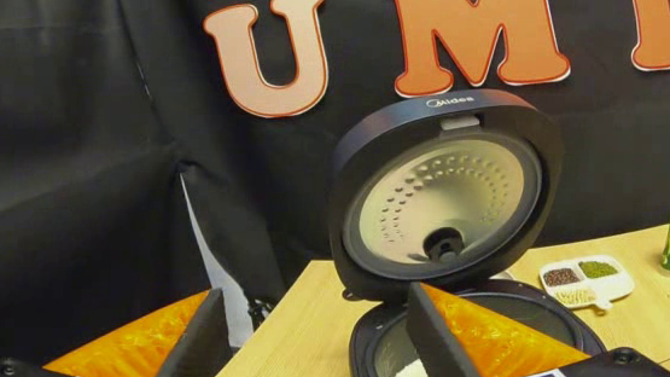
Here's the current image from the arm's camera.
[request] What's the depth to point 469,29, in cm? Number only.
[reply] 65.5
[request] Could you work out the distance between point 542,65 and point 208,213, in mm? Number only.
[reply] 990
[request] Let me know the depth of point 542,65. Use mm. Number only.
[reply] 635
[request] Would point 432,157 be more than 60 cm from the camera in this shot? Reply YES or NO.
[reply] NO.
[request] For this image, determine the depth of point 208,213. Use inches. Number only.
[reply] 44.3
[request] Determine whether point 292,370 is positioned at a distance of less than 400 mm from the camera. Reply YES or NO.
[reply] NO.
